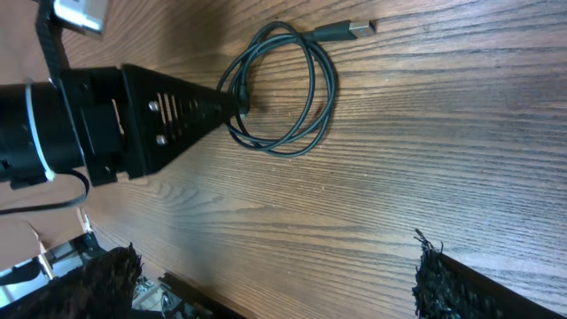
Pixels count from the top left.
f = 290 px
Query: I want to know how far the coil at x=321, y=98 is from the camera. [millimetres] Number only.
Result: 220
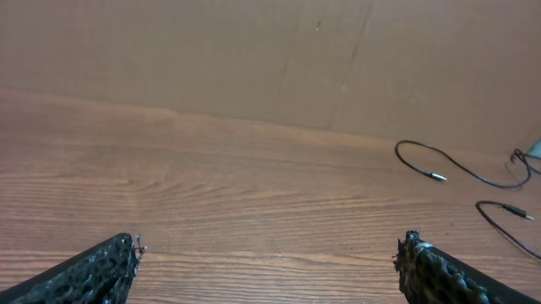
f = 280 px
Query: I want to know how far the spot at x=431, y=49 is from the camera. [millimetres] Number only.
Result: 628
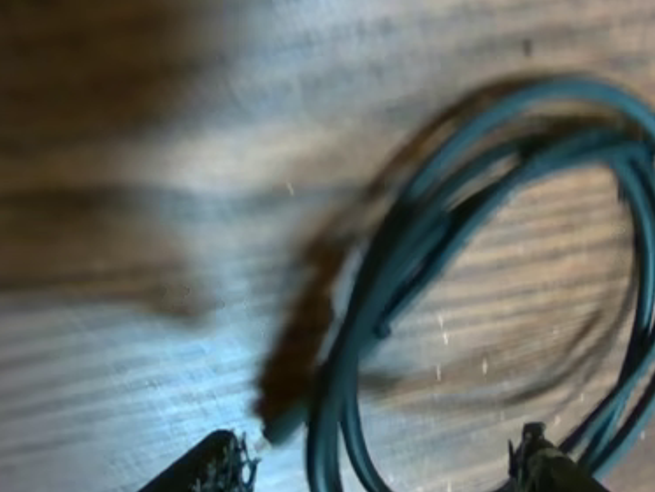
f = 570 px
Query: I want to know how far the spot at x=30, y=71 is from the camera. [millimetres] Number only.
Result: 85
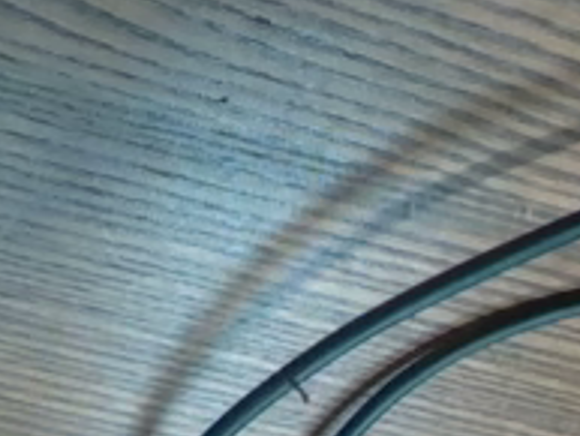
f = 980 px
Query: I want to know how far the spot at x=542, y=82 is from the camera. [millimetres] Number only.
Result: 161
